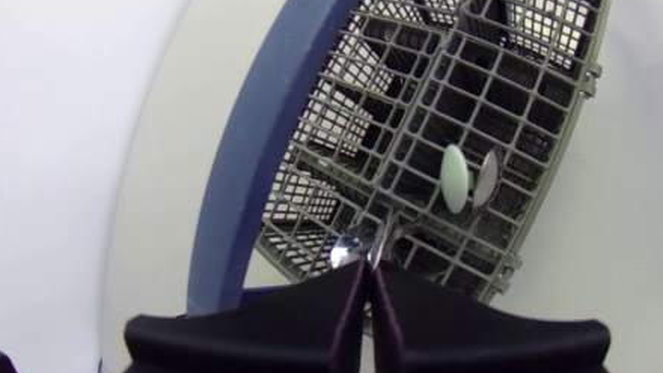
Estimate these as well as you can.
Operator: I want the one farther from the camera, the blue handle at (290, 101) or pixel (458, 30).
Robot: Pixel (458, 30)
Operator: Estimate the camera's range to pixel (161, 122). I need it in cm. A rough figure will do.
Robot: Approx. 47 cm
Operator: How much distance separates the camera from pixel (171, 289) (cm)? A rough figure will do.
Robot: Approx. 43 cm
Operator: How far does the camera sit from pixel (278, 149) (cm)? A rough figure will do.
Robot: Approx. 8 cm
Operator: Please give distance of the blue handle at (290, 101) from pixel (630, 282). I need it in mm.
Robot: Approx. 278 mm
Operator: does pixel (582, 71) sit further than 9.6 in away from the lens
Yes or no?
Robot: No
